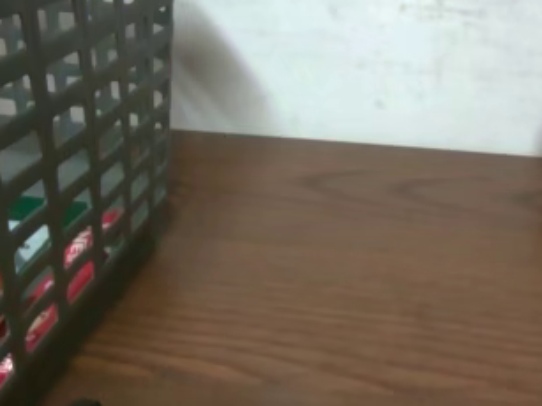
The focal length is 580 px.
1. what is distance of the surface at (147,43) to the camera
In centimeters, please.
36.2 cm.
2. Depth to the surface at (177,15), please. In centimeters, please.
57.5 cm.
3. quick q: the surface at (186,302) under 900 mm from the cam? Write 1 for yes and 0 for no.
1
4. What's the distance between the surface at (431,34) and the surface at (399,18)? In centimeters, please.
3.4 cm.
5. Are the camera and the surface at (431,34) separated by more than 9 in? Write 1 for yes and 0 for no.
1
